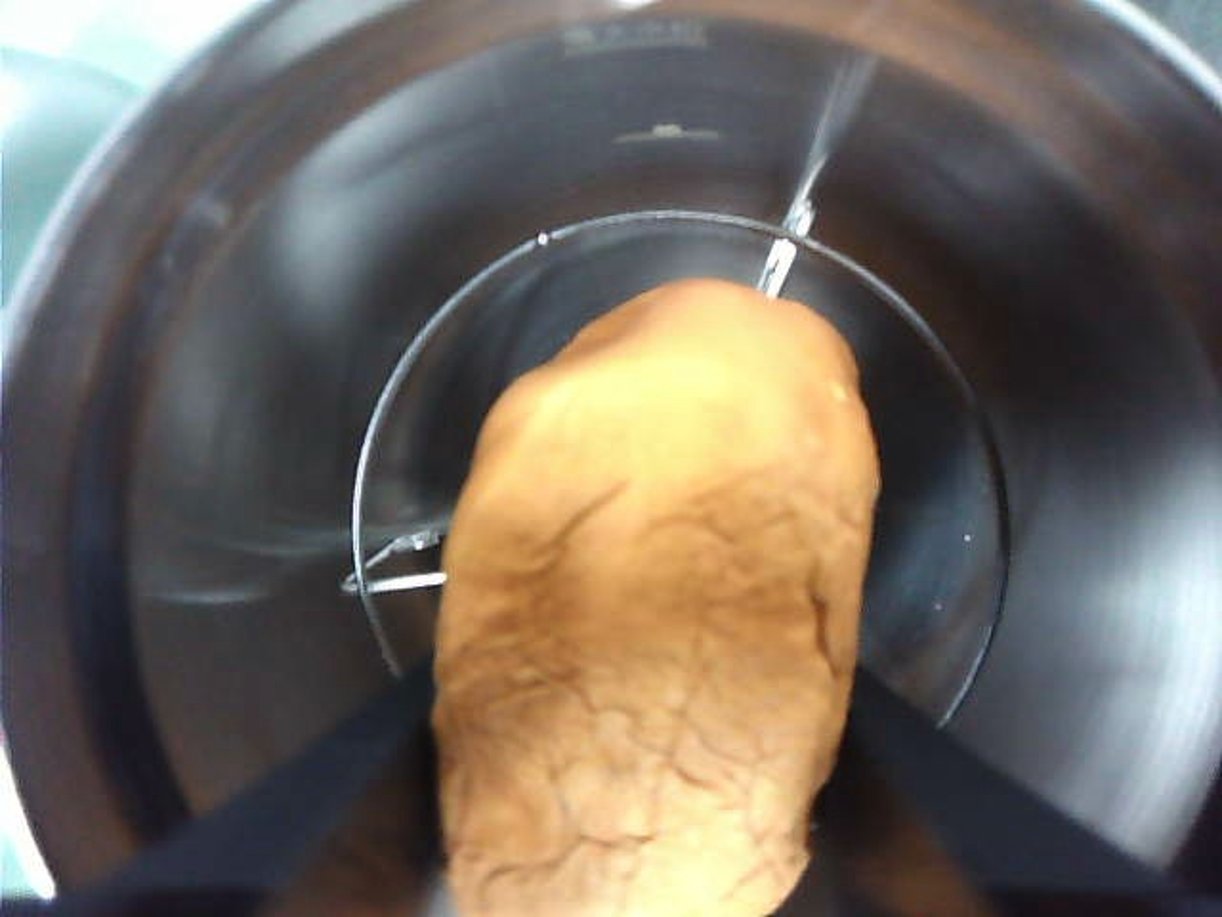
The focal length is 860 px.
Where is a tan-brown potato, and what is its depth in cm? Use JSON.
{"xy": [659, 610], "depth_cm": 8.9}
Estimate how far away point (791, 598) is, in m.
0.09
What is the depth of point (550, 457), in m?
0.09
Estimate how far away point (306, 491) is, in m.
0.15
